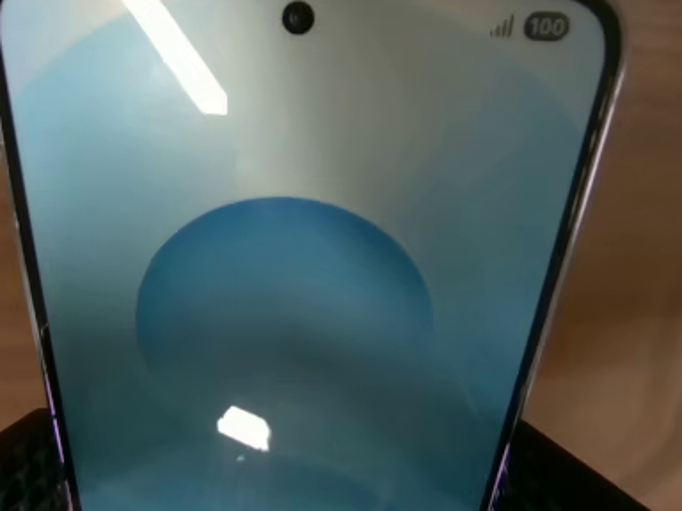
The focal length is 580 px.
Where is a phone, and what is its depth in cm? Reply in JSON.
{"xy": [301, 132], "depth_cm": 6.8}
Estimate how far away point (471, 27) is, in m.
0.064
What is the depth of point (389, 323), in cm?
7.9
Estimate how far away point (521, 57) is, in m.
0.065
